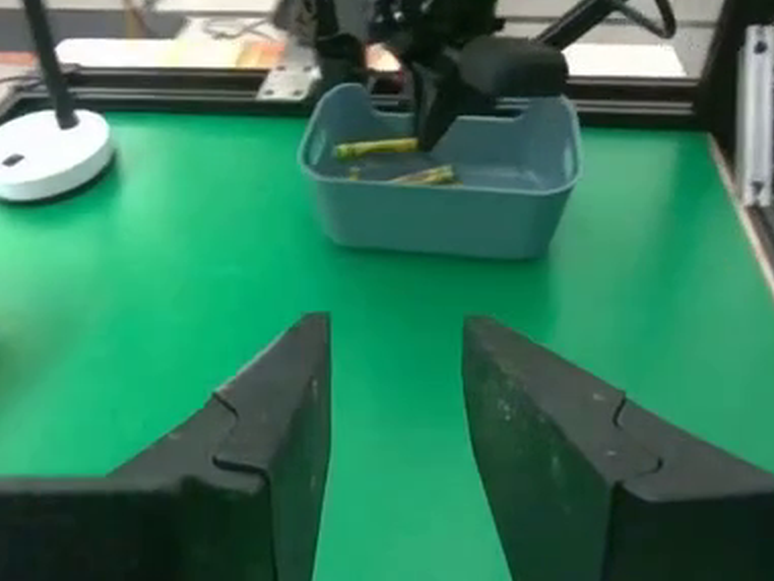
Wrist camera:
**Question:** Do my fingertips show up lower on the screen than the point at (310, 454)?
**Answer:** no

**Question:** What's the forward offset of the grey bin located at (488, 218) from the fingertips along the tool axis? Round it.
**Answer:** 35 cm

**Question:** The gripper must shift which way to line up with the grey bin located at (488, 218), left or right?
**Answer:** right

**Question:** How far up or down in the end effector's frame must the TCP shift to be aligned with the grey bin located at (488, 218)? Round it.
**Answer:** 10 cm down

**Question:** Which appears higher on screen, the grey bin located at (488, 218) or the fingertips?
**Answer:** the grey bin located at (488, 218)

